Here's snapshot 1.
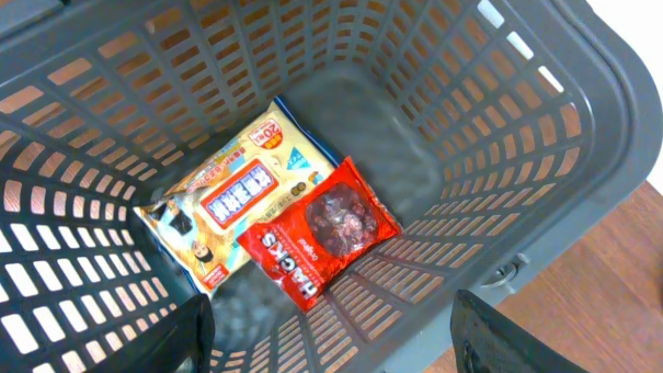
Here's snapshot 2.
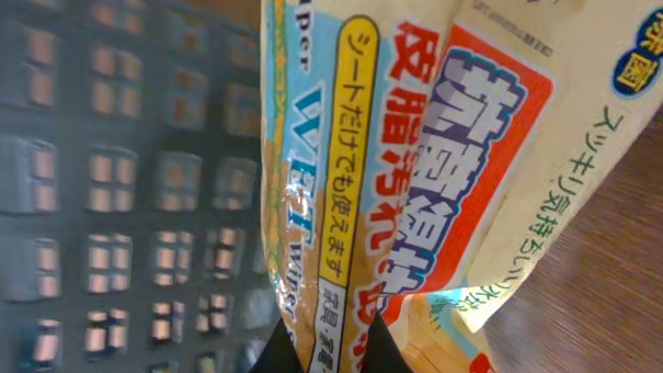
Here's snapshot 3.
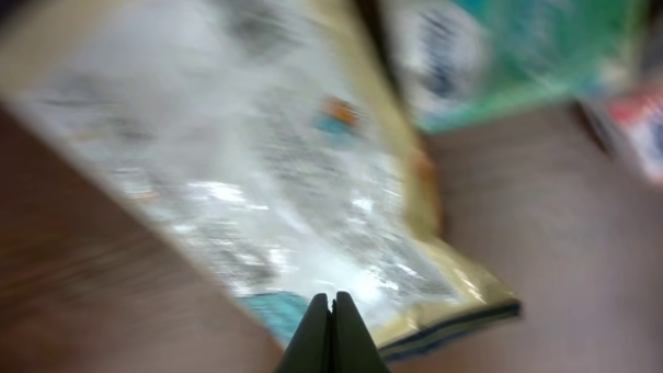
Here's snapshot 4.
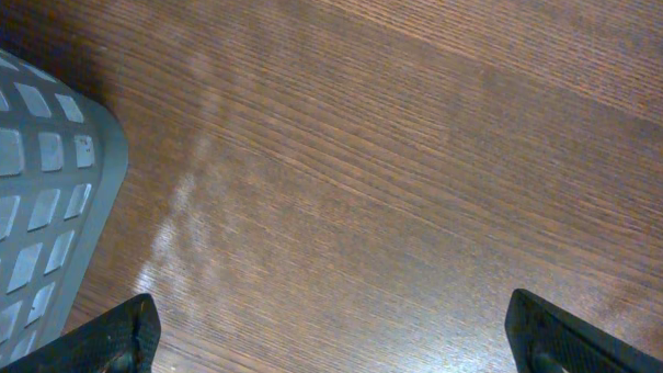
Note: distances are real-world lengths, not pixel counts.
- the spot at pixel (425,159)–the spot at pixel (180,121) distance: 167 mm
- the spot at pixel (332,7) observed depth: 223 mm
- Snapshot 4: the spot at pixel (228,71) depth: 236 mm
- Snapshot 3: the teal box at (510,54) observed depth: 113 mm
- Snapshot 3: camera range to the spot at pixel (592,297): 211 mm
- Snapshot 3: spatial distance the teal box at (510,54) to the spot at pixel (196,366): 262 mm
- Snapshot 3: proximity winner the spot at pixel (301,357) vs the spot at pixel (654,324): the spot at pixel (301,357)
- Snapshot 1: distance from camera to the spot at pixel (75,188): 326 mm
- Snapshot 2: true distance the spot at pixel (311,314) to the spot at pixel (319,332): 3 mm
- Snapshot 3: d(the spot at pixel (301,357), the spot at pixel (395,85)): 110 mm
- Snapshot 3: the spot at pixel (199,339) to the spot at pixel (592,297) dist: 246 mm
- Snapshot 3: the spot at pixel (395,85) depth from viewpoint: 142 mm
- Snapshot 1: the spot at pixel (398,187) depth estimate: 461 mm
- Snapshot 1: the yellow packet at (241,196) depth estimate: 411 mm
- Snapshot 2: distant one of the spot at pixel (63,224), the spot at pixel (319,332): the spot at pixel (63,224)
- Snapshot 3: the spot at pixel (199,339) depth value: 230 mm
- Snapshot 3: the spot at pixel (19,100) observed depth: 146 mm
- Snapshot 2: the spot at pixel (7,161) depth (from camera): 113 mm
